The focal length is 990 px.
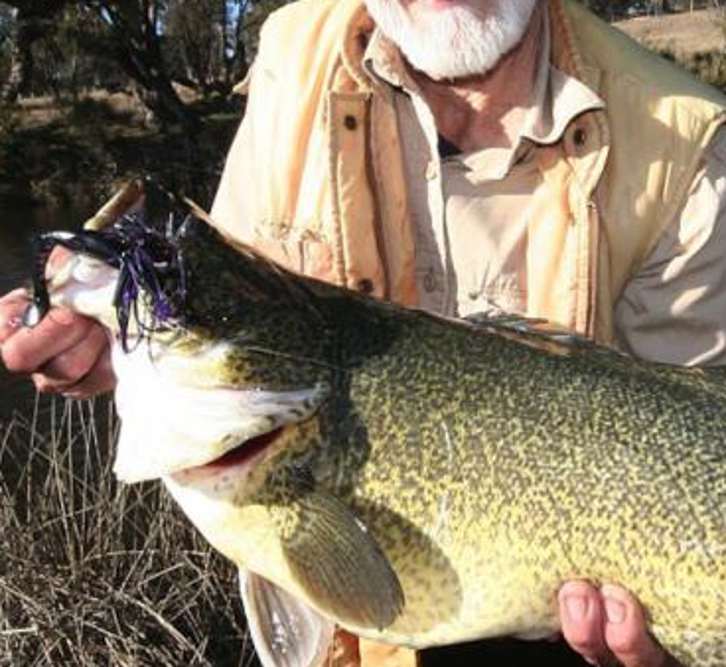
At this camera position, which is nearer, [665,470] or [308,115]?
[665,470]

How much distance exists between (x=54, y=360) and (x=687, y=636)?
4.72 ft

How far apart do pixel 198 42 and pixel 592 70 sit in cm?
5391

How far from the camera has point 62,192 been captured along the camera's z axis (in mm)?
28980

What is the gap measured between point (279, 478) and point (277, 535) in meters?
0.12

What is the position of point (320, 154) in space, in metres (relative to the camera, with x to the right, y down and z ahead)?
(-0.11, -0.47, 2.57)

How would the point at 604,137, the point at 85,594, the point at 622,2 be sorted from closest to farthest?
the point at 604,137 < the point at 85,594 < the point at 622,2

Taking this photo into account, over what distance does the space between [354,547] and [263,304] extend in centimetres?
53

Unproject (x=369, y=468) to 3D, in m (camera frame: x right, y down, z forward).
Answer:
(0.02, 0.28, 2.10)

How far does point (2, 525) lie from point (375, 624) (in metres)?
3.84

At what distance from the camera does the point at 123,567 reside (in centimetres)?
590

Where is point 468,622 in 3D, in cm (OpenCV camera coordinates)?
(22, 60, 210)

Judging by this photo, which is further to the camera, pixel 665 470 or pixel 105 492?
pixel 105 492

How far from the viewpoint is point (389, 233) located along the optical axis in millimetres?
2587

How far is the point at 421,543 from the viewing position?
6.90 feet

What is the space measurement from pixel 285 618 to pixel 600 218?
1216 millimetres

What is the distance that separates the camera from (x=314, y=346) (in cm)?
211

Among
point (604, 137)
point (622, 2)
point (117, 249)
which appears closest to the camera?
point (117, 249)

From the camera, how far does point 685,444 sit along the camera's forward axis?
2042 millimetres

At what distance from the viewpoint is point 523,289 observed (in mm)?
2602

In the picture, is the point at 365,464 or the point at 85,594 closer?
the point at 365,464

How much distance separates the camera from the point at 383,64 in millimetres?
2672

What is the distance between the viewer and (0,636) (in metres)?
4.69
